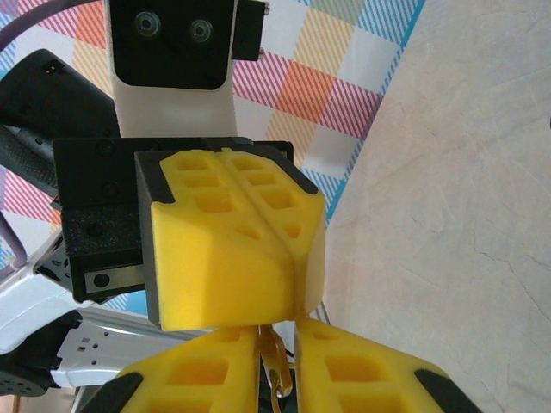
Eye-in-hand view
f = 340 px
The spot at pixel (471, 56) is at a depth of 37.0 centimetres.
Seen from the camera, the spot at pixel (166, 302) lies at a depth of 8.4 centimetres.
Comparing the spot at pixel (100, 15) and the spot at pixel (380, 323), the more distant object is the spot at pixel (100, 15).
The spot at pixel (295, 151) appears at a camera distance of 65.0 centimetres.
